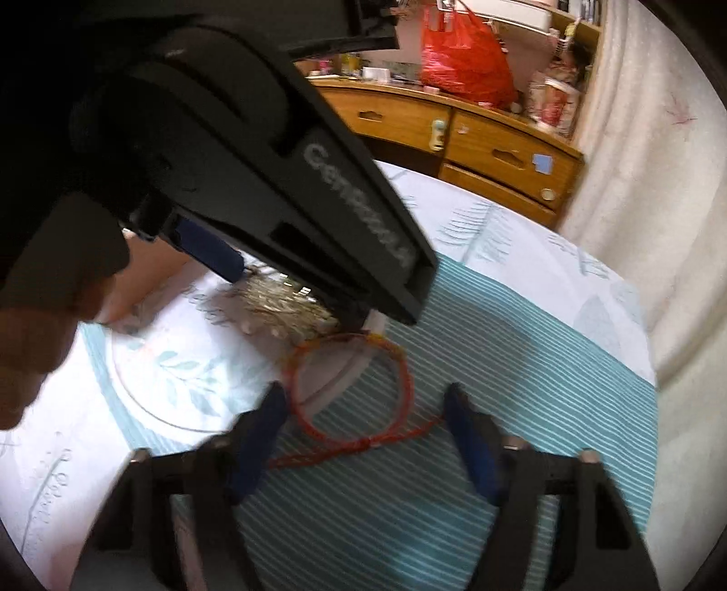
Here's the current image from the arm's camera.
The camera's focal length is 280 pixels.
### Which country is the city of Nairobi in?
Nairobi is in Kenya.

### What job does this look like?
Handling a small string loop or bracelet

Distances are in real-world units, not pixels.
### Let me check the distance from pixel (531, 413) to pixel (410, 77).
Roughly 138.3 cm in a straight line.

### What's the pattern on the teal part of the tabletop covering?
It has fine, thin parallel stripes.

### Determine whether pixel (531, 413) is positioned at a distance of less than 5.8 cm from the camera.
No

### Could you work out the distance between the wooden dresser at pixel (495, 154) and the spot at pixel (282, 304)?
Somewhere around 68.7 cm.

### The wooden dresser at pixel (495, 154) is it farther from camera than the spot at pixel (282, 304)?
Yes

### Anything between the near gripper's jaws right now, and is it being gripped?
A thin reddish loop sits between the open jaws, but they don't look closed on it.

